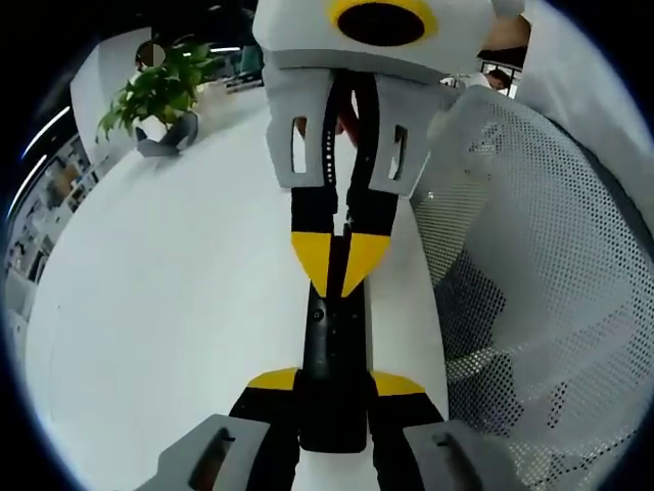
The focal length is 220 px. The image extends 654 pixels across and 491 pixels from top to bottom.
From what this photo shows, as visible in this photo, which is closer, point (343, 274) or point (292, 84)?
point (292, 84)

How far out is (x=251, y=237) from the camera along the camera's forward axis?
194 mm

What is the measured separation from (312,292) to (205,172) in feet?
0.931

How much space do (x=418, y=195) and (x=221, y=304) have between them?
9.37 inches

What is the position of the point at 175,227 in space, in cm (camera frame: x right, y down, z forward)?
(-19.7, -4.3, 20.6)

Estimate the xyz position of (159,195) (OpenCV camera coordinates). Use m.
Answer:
(-0.291, -0.109, 0.252)

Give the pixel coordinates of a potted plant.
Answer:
(158, 97)

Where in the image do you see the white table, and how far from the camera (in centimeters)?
(174,297), 15.5 centimeters

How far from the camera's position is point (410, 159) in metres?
0.094

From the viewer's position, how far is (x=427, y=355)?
13.2 cm

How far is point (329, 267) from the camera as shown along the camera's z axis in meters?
0.133

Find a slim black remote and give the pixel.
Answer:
[332,343]

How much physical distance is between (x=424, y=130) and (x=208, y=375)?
20.2cm

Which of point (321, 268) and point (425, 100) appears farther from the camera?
point (321, 268)

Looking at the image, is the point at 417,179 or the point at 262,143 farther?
the point at 262,143

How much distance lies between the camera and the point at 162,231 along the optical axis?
8.00 inches

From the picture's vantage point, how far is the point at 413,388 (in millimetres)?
77

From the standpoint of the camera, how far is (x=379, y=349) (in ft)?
0.446

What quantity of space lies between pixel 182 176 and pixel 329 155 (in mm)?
334

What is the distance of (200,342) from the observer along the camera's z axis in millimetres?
134
